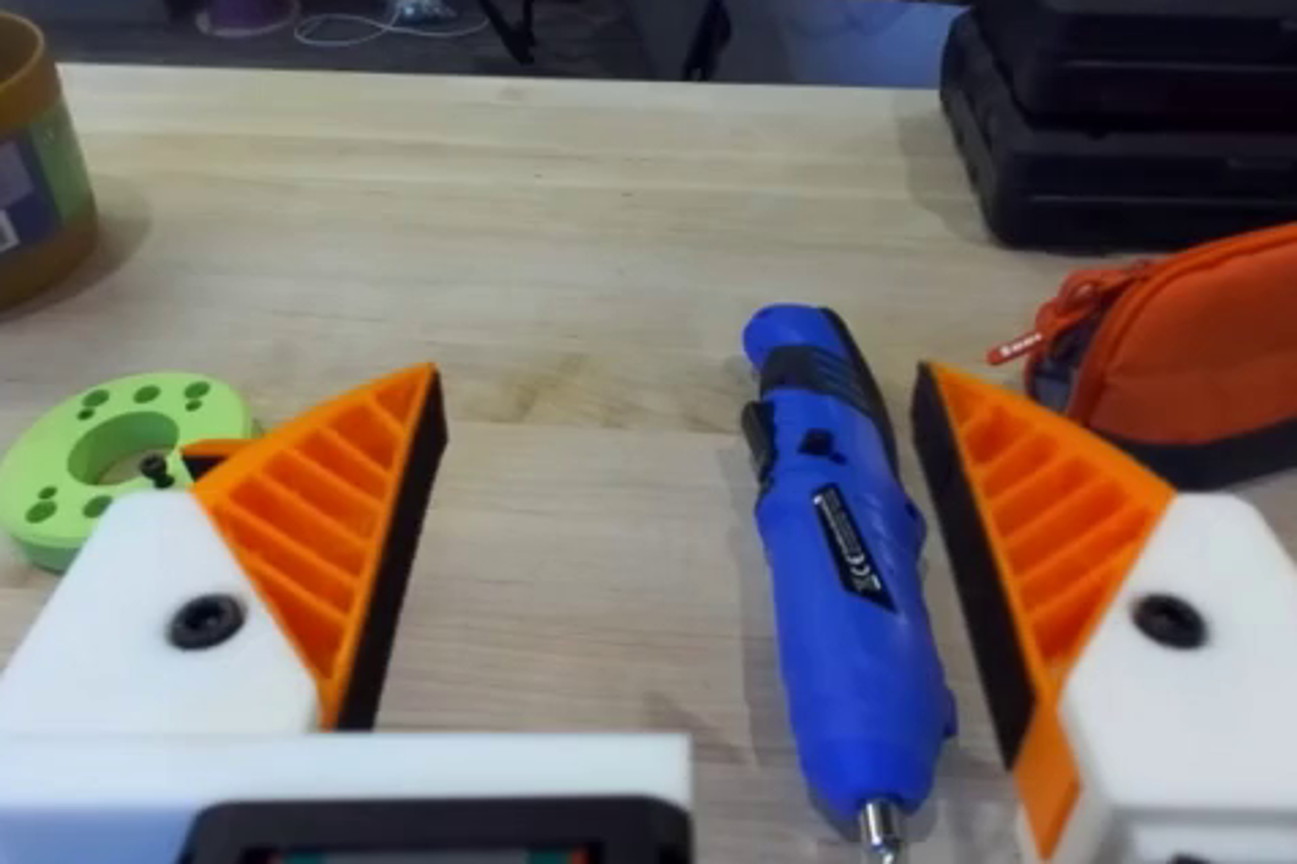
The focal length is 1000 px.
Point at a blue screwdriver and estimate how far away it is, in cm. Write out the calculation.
Location: (837, 519)
Edges: (774, 594), (916, 571)
Apparent size = √((916 - 774)² + (594 - 571)²) = 144 px
Actual size ≈ 4.4 cm
Depth = focal length × actual size / apparent size = 1000 × 4.4 / 144 = 30.6 cm
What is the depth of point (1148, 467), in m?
0.363
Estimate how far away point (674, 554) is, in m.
0.355
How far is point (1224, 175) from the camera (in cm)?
45.8
